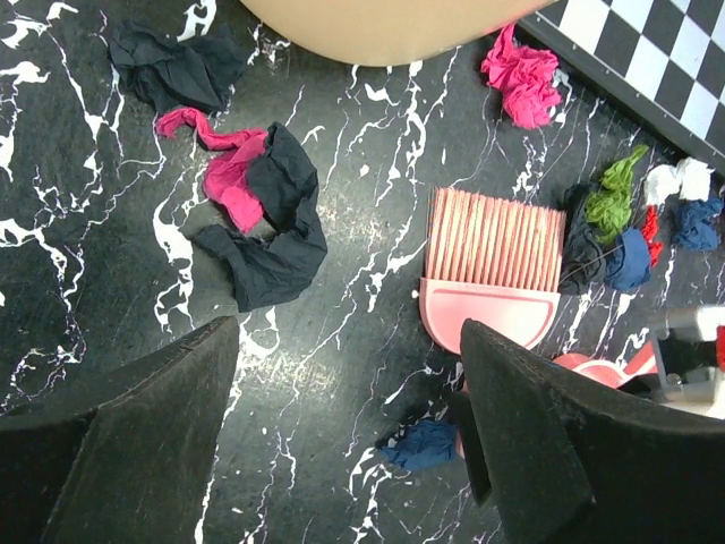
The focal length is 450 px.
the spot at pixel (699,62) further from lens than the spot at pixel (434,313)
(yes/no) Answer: yes
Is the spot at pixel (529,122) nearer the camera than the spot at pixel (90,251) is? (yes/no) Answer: no
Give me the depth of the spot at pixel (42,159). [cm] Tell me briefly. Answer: Its depth is about 21.7cm.
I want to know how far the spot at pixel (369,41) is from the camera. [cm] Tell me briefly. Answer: Maybe 22.3cm.
